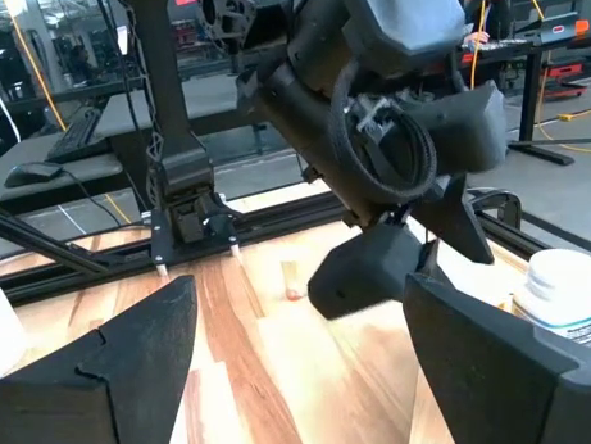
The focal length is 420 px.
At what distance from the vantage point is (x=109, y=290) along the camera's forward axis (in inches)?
21.23

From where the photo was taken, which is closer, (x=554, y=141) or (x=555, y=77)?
(x=554, y=141)

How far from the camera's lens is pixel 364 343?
1.328 ft

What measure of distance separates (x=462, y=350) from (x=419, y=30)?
6.97 inches

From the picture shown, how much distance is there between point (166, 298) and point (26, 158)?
1093 mm

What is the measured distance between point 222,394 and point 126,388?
13.11 inches

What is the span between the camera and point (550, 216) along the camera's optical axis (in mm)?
2203

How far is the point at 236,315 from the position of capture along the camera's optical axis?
18.32 inches

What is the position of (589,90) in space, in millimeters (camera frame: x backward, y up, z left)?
(-4110, 1250, -2780)

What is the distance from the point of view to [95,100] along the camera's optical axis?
3.019m

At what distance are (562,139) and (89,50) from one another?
349.8 cm

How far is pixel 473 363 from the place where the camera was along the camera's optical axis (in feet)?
0.260

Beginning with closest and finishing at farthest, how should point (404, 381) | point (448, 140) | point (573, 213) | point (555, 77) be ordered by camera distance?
1. point (448, 140)
2. point (404, 381)
3. point (573, 213)
4. point (555, 77)

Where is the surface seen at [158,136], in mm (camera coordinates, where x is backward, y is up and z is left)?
(-518, 109, 176)

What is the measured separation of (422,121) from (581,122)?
389.6 cm

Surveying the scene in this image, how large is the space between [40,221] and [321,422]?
0.771m

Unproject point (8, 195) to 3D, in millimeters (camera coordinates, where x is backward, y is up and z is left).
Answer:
(-788, 53, 576)

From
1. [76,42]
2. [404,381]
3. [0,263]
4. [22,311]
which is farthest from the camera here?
[76,42]

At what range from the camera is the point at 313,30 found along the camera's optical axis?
0.808 ft

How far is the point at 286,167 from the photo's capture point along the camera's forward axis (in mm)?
3111

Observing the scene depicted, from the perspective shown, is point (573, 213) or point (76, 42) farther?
point (76, 42)

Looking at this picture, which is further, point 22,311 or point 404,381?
point 22,311

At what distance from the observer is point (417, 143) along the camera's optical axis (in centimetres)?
25.4
